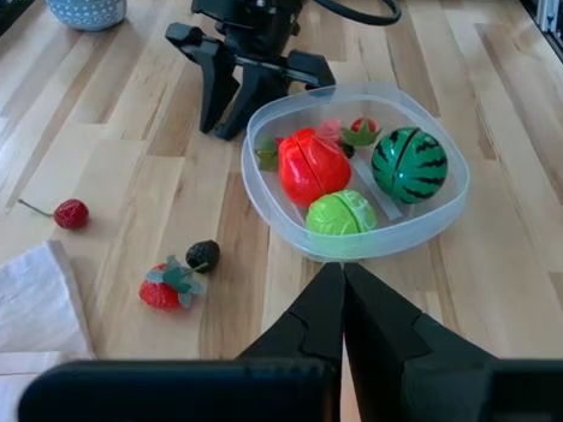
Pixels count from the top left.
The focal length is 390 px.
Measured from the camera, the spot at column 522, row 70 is 47.3cm away.
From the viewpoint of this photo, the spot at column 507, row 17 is 56.1cm away.
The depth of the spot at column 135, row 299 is 29.6cm.
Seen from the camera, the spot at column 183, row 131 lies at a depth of 41.1cm.
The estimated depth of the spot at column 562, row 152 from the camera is 38.1cm.
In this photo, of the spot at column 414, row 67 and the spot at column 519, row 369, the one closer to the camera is the spot at column 519, row 369.
